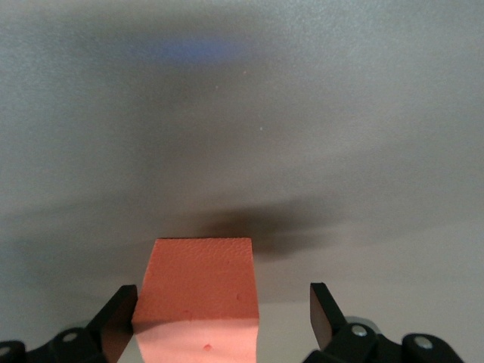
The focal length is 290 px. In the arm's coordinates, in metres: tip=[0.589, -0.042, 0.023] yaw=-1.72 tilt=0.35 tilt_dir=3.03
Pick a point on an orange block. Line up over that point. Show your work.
Orange block: at (195, 315)
Where the gripper would land: (224, 289)
Error right in the image ~ -0.013 m
Error up in the image ~ 0.013 m (as if seen from straight overhead; perspective puts the point's pixel below the landing spot)
Image right, in the arm's axes = (cos(yaw), sin(yaw)) = (cos(-1.72), sin(-1.72)) = (-0.149, -0.989)
Image up, in the arm's axes = (-sin(yaw), cos(yaw)) = (0.989, -0.149)
Move = error right * image right + error up * image up = -0.013 * (-0.149, -0.989) + 0.013 * (0.989, -0.149) = (0.015, 0.011) m
Target = tip + move = (0.589, -0.042) + (0.015, 0.011) = (0.604, -0.031) m
Distance to move = sqrt(0.015**2 + 0.011**2) = 0.019 m
Lined up before moving (within 0.02 m)? 0.019 < 0.02, so yes
